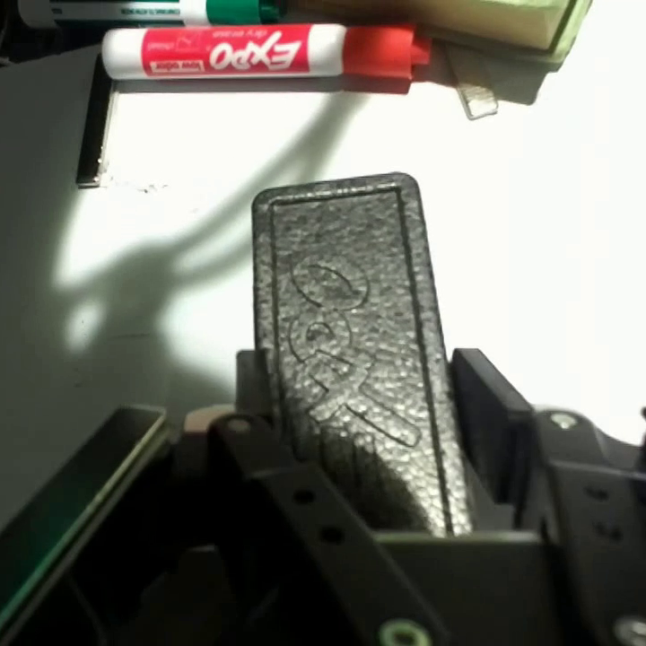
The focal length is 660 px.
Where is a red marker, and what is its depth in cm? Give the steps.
Position in the image: (280, 50)
Endpoints: (102, 52), (429, 52)
Size in the image = 429 − 102 = 327 px
Real size ≈ 12.2 cm
Depth = focal length × real size ÷ size in the image = 660 × 12.2 ÷ 327 = 24.6 cm
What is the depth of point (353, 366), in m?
0.171
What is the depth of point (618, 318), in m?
0.195
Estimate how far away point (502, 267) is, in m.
0.210
